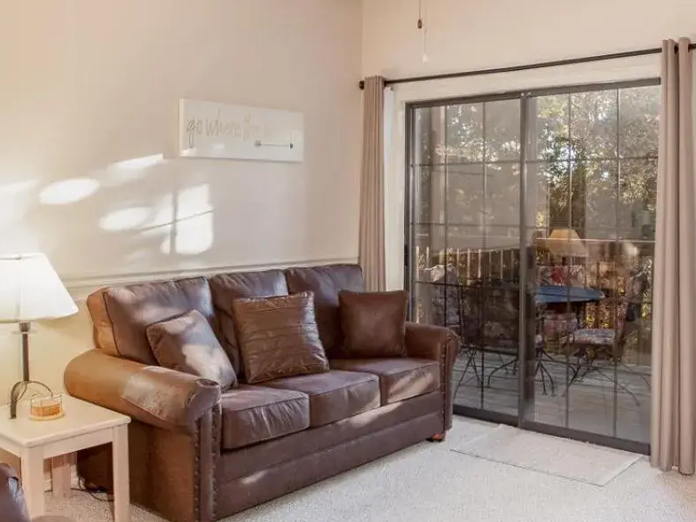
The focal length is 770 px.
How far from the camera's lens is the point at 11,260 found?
338 centimetres

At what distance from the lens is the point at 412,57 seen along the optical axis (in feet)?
16.6

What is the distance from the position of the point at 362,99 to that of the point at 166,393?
2750 millimetres

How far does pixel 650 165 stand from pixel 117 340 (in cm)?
290

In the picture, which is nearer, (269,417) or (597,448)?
(269,417)

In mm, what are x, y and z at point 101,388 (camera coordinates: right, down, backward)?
(-1095, 561, -3578)

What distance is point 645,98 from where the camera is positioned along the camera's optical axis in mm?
4127

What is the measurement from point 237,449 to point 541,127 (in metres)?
2.57

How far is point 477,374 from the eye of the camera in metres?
5.02

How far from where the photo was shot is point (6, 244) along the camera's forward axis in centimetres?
366

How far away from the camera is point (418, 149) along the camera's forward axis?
17.1 ft

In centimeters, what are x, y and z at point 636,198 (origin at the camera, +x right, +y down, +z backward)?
(160, -35, -419)

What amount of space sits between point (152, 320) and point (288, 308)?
72 centimetres

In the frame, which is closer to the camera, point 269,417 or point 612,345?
point 269,417

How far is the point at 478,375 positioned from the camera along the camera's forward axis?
5018mm

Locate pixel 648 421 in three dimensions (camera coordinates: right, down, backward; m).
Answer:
(1.67, 0.89, -4.29)

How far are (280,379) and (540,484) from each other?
1.37 m

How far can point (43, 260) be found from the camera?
136 inches

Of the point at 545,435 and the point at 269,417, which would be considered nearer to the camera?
the point at 269,417

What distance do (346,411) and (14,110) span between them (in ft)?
6.88

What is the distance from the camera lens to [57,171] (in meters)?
3.82
